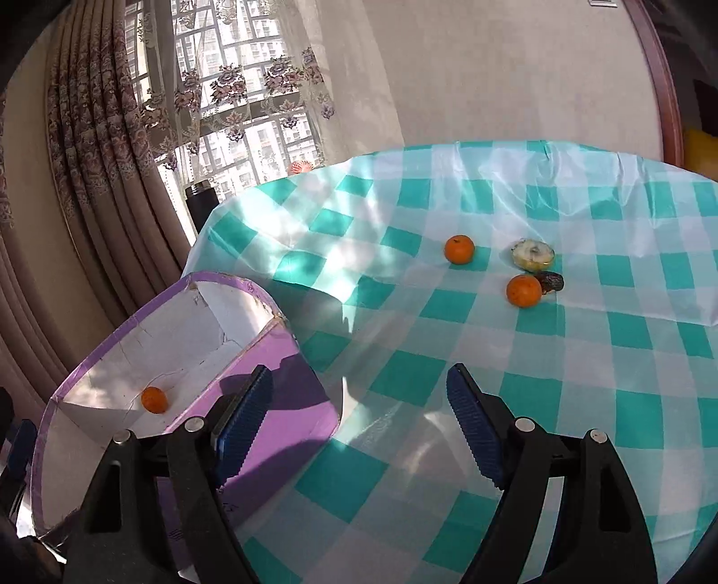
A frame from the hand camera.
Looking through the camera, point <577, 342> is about 211 millimeters away.
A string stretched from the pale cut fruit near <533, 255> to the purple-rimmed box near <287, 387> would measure 331 millimeters.
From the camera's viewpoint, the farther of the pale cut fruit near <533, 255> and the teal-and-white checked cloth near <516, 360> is the pale cut fruit.
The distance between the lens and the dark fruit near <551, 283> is 267 millimeters.
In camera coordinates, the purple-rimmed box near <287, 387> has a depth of 169 millimeters.
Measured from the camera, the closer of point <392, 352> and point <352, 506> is point <352, 506>.
